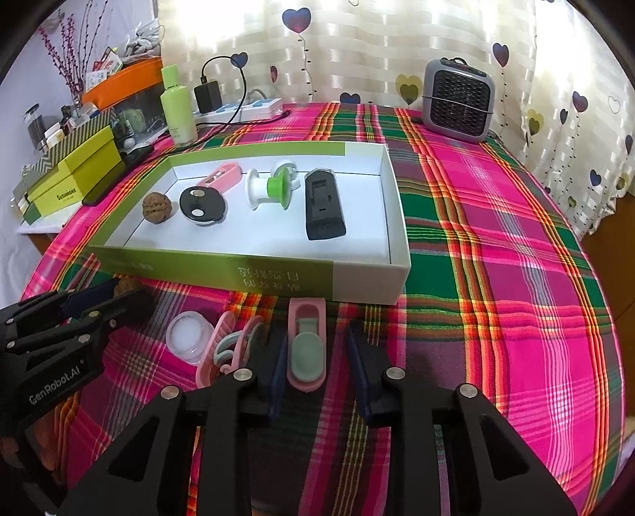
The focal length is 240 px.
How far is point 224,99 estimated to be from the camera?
492mm

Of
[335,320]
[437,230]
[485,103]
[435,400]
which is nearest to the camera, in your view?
[435,400]

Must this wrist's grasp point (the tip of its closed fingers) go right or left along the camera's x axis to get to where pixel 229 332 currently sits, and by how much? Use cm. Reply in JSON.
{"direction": "left", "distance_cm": 4.6}

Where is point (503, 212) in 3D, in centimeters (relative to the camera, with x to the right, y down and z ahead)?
(18.9, -5.4, 18.9)

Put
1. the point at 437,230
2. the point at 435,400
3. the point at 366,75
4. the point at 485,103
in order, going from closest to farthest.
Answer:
the point at 435,400 < the point at 437,230 < the point at 485,103 < the point at 366,75

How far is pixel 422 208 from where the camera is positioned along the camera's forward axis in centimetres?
19.3

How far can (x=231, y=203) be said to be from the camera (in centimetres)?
20.7

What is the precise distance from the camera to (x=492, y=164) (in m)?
0.259

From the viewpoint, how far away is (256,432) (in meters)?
0.095

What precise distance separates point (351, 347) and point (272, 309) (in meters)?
0.055

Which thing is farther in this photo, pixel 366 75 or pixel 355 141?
pixel 366 75

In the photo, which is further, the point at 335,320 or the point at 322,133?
the point at 322,133

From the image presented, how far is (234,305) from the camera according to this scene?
142mm

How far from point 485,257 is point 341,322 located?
4.82 inches

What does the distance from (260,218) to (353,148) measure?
0.107 meters

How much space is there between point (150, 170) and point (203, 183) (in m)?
0.184

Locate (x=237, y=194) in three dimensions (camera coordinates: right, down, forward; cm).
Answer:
(-7.4, -6.8, 21.5)

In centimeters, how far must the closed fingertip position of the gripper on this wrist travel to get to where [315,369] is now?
2.6

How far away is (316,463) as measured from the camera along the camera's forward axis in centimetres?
8.5

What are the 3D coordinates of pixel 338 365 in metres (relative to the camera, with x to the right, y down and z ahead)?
(0.012, 0.050, 0.117)

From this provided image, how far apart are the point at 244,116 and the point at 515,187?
1.479 ft

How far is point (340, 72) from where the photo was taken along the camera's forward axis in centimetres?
39.9

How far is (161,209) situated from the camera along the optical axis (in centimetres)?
18.6

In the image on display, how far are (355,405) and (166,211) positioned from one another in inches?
8.41

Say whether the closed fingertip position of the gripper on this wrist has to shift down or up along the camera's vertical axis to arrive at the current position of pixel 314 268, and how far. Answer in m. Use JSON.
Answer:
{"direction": "up", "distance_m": 0.035}

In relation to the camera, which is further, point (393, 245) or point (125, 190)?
point (125, 190)

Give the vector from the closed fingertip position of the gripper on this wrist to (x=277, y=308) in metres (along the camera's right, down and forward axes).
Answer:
(-0.023, -0.012, 0.009)
